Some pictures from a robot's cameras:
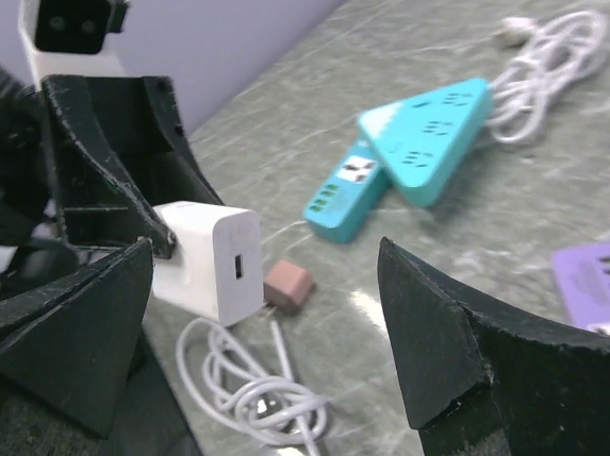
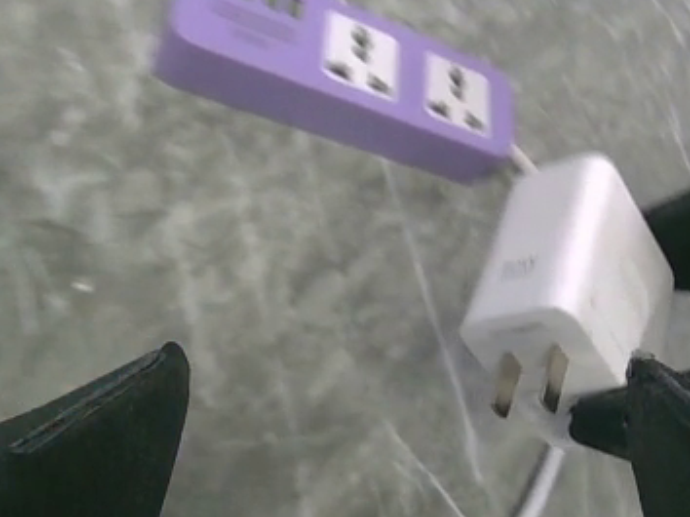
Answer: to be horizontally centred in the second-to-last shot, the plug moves right.
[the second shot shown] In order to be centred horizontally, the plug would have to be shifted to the left.
